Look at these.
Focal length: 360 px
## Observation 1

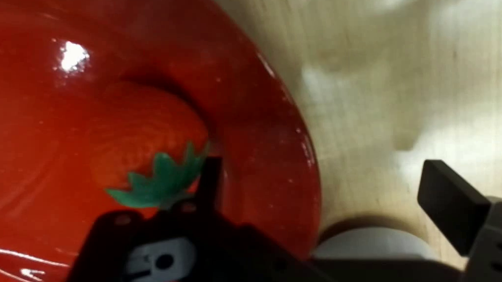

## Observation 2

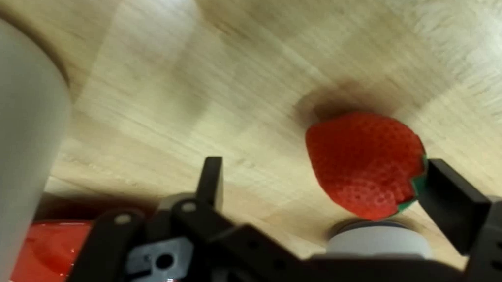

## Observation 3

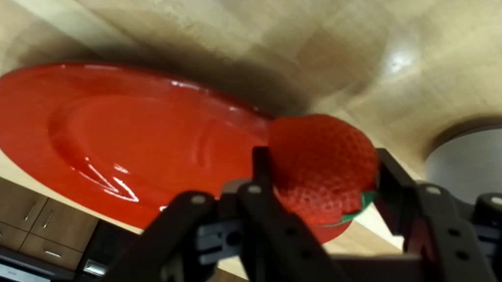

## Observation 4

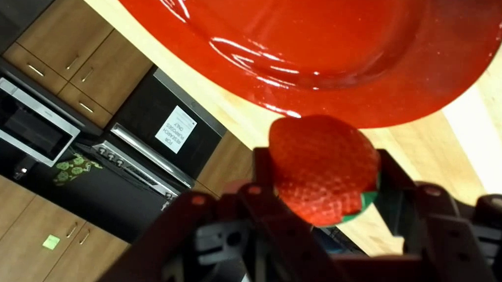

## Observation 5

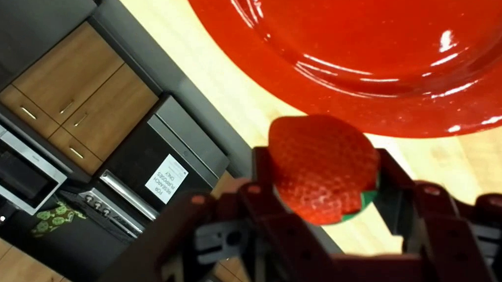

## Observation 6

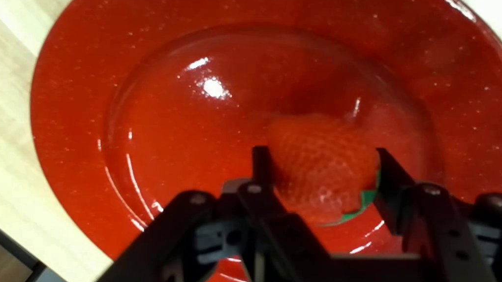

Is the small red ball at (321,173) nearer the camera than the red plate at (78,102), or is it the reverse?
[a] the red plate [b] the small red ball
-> b
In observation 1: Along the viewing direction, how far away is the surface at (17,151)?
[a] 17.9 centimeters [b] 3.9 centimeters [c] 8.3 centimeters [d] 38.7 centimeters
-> a
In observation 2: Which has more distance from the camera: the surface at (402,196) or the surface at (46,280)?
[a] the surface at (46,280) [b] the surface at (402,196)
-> a
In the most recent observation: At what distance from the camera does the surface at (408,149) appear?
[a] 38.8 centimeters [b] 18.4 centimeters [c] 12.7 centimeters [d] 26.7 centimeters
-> b
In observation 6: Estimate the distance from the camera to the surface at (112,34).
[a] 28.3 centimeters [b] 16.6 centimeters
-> b
